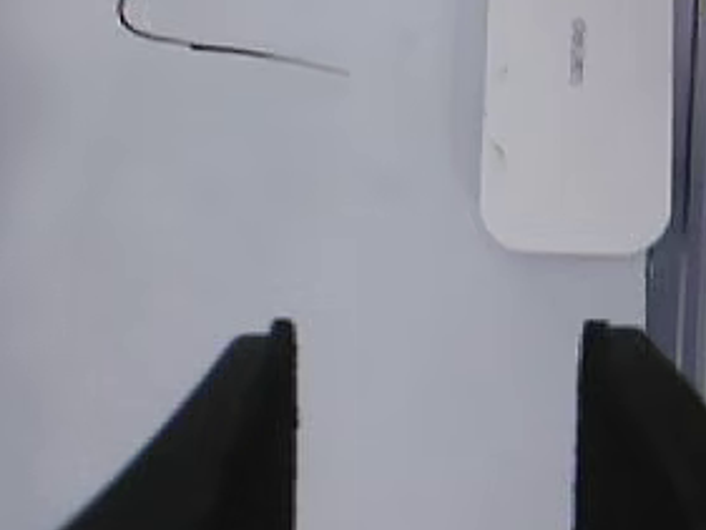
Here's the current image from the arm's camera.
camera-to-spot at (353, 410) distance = 42 cm
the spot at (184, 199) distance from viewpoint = 45 cm
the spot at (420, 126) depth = 43 cm
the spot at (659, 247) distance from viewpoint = 41 cm
